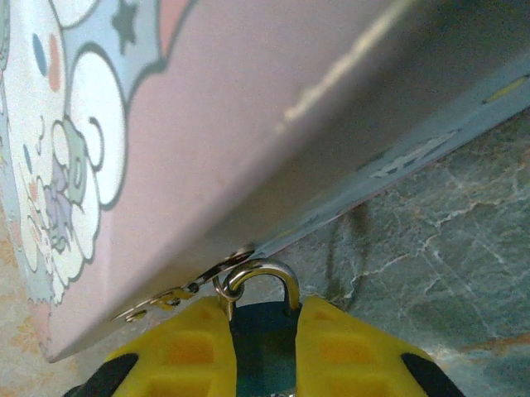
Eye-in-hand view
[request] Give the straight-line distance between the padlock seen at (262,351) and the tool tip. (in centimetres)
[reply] The fingertips are 2.9 centimeters from the padlock seen at (262,351).
